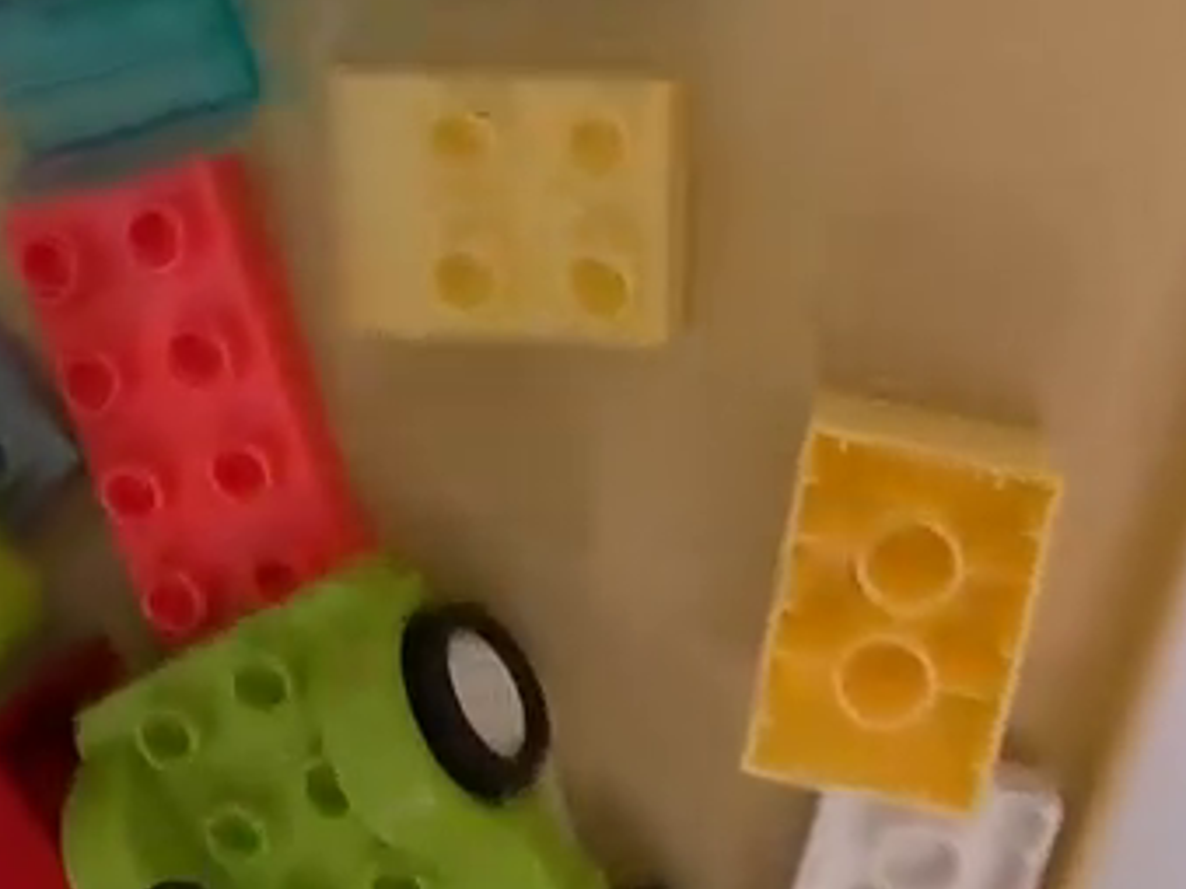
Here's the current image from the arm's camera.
Input: will need to grip the yellow-orange block at 904,596, how wide is it
I need it in inches.
Output: Around 1.3 inches across.
Input: The pale yellow block at 505,211: how wide? I need it in inches.
Output: Roughly 1.7 inches.
Input: What's the as-the-crow-flies distance from the yellow-orange block at 904,596 to the teal block at 92,1? I need it in inches.
Output: Approximately 4.9 inches.
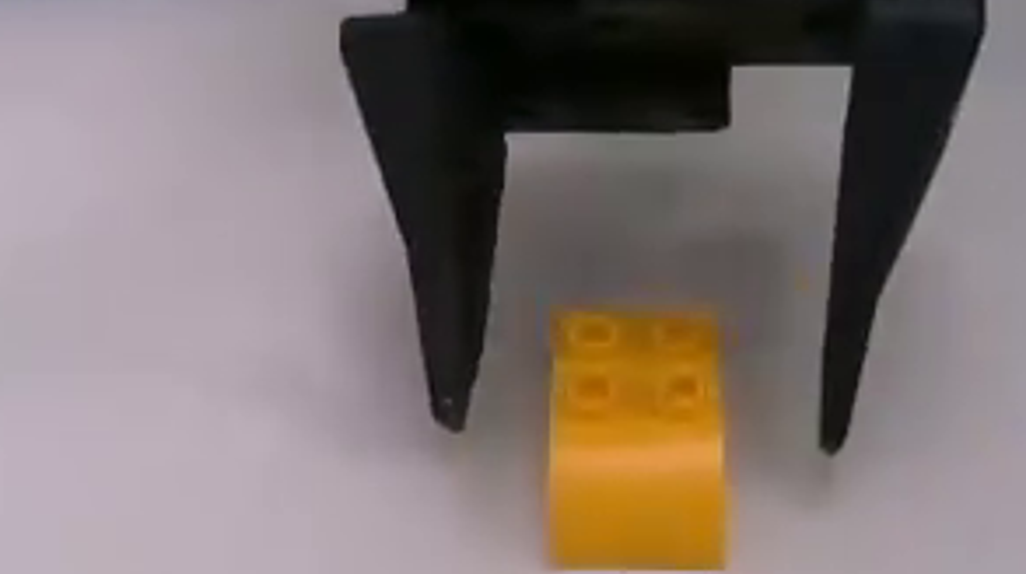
Input: will need to grip the small block, how wide is it
I need it in inches.
Output: Around 1.2 inches across.
